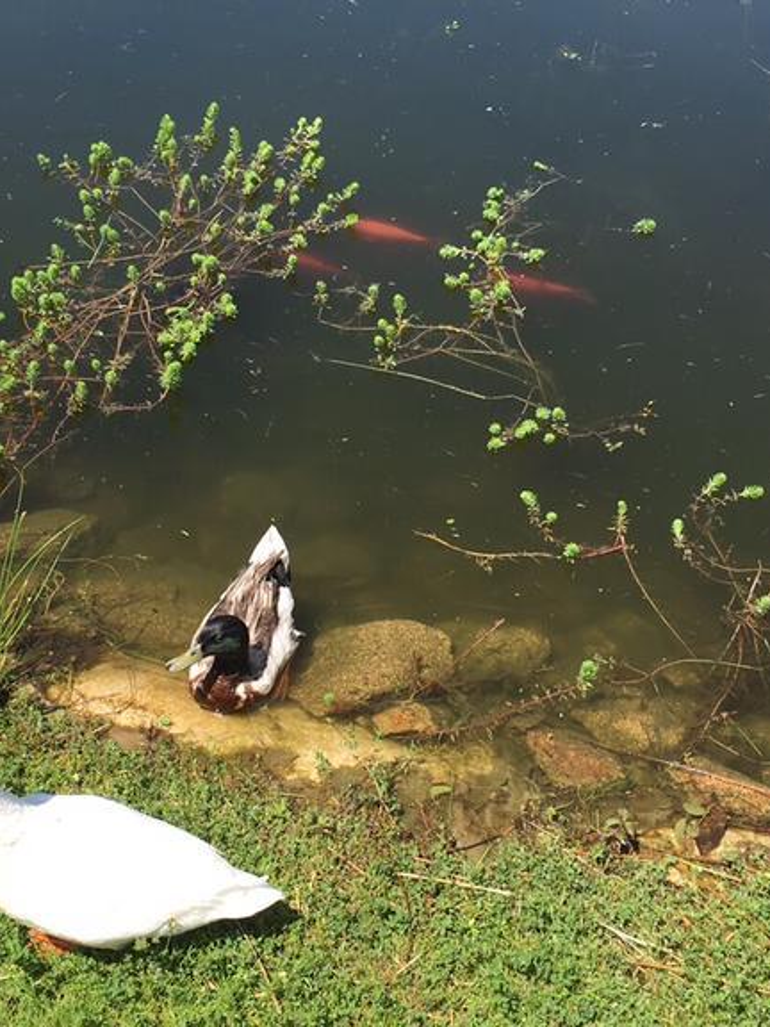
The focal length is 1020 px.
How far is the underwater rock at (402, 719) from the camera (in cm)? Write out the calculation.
Edge pixels: (370, 719), (442, 719)
True span ≈ 38.6 cm
Span in pixels = 442 - 370 = 72 px
Depth = focal length × true span / span in pixels = 1020 × 38.6 / 72 = 546.8 cm
